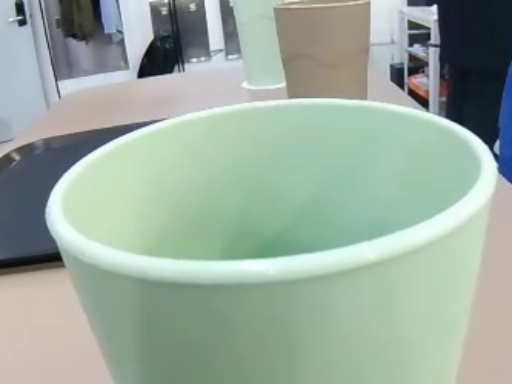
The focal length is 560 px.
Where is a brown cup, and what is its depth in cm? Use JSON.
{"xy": [323, 34], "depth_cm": 43.6}
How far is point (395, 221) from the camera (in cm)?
12.3
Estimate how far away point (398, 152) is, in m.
0.117
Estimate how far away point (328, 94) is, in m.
0.467
